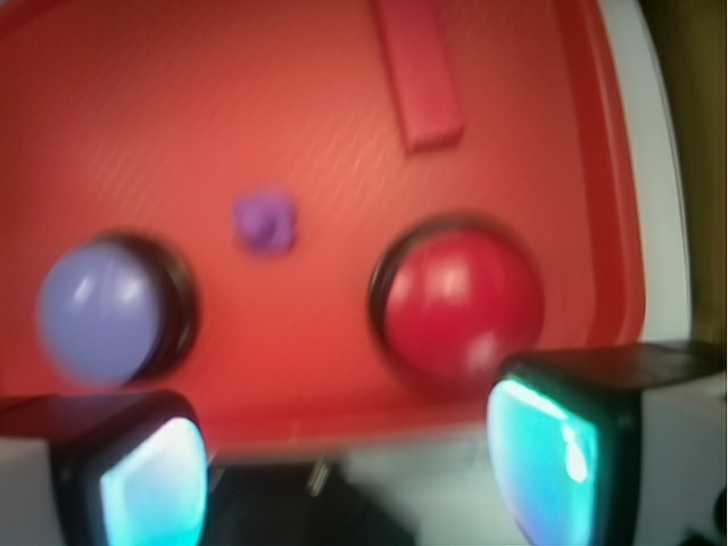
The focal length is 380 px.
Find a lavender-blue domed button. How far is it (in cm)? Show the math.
Location: (101, 312)
Endpoints: (41, 332), (193, 286)
Size in pixels = sqrt((193 - 41)^2 + (332 - 286)^2) = 159 px
Physical size ≈ 8.2 cm
Distance = focal length * physical size / size in pixels = 380 * 8.2 / 159 = 19.6 cm
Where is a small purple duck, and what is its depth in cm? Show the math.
Location: (265, 220)
Endpoints: (236, 223), (295, 223)
Size in pixels = 295 - 236 = 59 px
Physical size ≈ 2.9 cm
Distance = focal length * physical size / size in pixels = 380 * 2.9 / 59 = 18.7 cm
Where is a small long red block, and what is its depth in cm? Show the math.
Location: (421, 72)
Endpoints: (390, 78), (451, 64)
Size in pixels = sqrt((451 - 390)^2 + (78 - 64)^2) = 63 px
Physical size ≈ 3.0 cm
Distance = focal length * physical size / size in pixels = 380 * 3.0 / 63 = 18.1 cm
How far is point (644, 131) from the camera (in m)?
0.183
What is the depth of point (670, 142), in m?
0.182
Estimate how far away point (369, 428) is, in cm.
19.3
